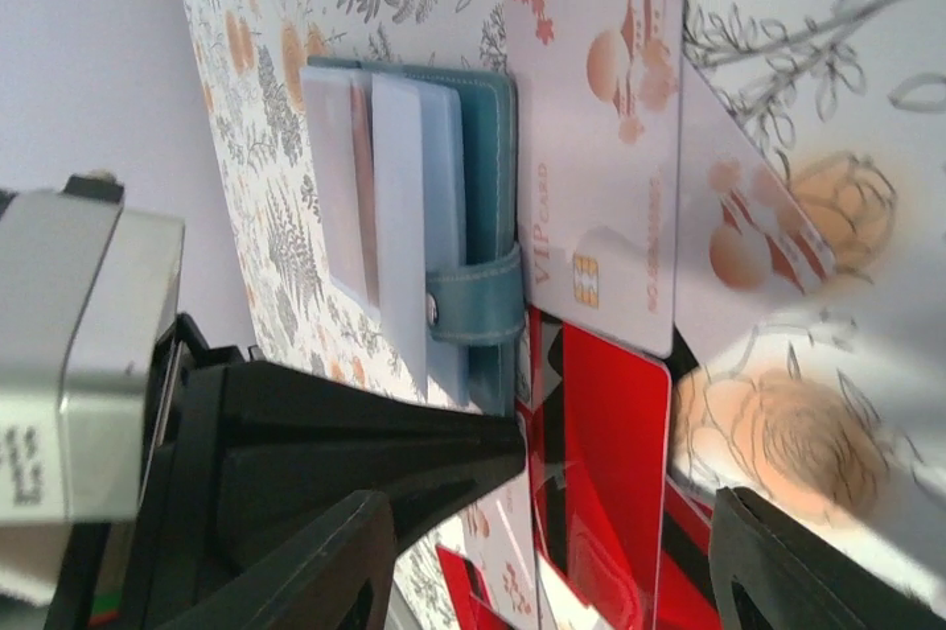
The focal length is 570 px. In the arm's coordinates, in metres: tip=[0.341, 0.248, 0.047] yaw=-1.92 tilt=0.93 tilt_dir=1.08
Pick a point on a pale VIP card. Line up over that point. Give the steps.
Pale VIP card: at (592, 45)
Where the gripper would land: (707, 445)
Gap right in the picture: about -0.032 m
Gap up in the picture: about 0.078 m
Picture right, in the arm's axes = (cos(yaw), sin(yaw)) = (cos(-1.92), sin(-1.92)) = (-0.342, -0.940)
Picture up, in the arm's axes = (-sin(yaw), cos(yaw)) = (0.940, -0.342)
Move = gap right * picture right + gap up * picture up = -0.032 * (-0.342, -0.940) + 0.078 * (0.940, -0.342) = (0.084, 0.003) m
Goal = tip + move = (0.341, 0.248) + (0.084, 0.003) = (0.425, 0.251) m
Length of the move = sqrt(0.084^2 + 0.003^2) = 0.084 m
Lined up before the move (within 0.02 m)? 0.084 >= 0.02, so no
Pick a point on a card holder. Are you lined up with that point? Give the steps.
Card holder: at (476, 292)
Where the gripper would land: (707, 445)
Gap right in the picture: about -0.064 m
Gap up in the picture: about 0.021 m
Picture right, in the arm's axes = (cos(yaw), sin(yaw)) = (cos(-1.92), sin(-1.92)) = (-0.342, -0.940)
Picture up, in the arm's axes = (-sin(yaw), cos(yaw)) = (0.940, -0.342)
Move = gap right * picture right + gap up * picture up = -0.064 * (-0.342, -0.940) + 0.021 * (0.940, -0.342) = (0.042, 0.053) m
Goal = tip + move = (0.341, 0.248) + (0.042, 0.053) = (0.383, 0.301) m
Length of the move = sqrt(0.042^2 + 0.053^2) = 0.068 m
Lined up (within 0.02 m)? 0.068 >= 0.02, so no
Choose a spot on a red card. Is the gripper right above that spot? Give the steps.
Red card: at (616, 385)
Where the gripper would land: (707, 445)
Gap right in the picture: about -0.025 m
Gap up in the picture: about 0.005 m
Picture right, in the arm's axes = (cos(yaw), sin(yaw)) = (cos(-1.92), sin(-1.92)) = (-0.342, -0.940)
Picture up, in the arm's axes = (-sin(yaw), cos(yaw)) = (0.940, -0.342)
Move = gap right * picture right + gap up * picture up = -0.025 * (-0.342, -0.940) + 0.005 * (0.940, -0.342) = (0.013, 0.022) m
Goal = tip + move = (0.341, 0.248) + (0.013, 0.022) = (0.354, 0.270) m
Length of the move = sqrt(0.013^2 + 0.022^2) = 0.026 m
Lined up (within 0.02 m)? 0.026 >= 0.02, so no
